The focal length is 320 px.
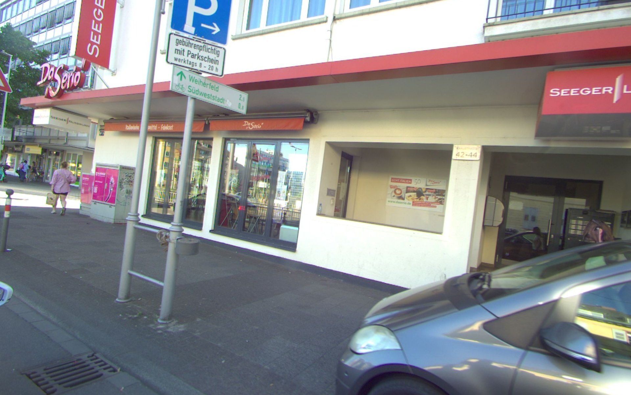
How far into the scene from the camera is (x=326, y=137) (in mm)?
6823

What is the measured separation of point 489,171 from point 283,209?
15.1ft

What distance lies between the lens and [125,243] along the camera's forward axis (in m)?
7.39

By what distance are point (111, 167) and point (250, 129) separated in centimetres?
551

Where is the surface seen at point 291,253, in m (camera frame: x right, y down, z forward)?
(-0.56, 0.99, 7.11)

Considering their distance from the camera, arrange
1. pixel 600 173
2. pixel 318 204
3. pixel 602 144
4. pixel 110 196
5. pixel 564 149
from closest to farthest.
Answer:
pixel 602 144
pixel 564 149
pixel 318 204
pixel 600 173
pixel 110 196

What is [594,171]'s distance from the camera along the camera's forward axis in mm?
7431

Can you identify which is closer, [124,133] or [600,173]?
[600,173]

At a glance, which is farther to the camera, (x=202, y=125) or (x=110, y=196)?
(x=110, y=196)

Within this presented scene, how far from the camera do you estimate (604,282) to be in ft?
4.90

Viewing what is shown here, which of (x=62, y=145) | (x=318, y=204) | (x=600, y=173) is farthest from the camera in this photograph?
(x=62, y=145)

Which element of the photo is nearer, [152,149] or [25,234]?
[25,234]

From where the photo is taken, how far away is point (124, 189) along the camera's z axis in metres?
9.97

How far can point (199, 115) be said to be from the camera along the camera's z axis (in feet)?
28.4

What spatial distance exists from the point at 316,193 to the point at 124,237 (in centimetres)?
500

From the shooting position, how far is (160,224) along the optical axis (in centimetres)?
947

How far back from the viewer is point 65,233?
7649mm

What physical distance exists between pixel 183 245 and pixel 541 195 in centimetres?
1348

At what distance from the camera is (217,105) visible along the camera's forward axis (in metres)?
3.66

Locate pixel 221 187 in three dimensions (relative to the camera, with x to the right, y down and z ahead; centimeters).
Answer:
(-245, -47, 833)

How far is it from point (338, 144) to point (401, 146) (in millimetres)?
1350

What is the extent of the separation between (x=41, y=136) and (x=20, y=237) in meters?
32.7

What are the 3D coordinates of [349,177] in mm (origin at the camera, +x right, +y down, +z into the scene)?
(850, -733, 8490)
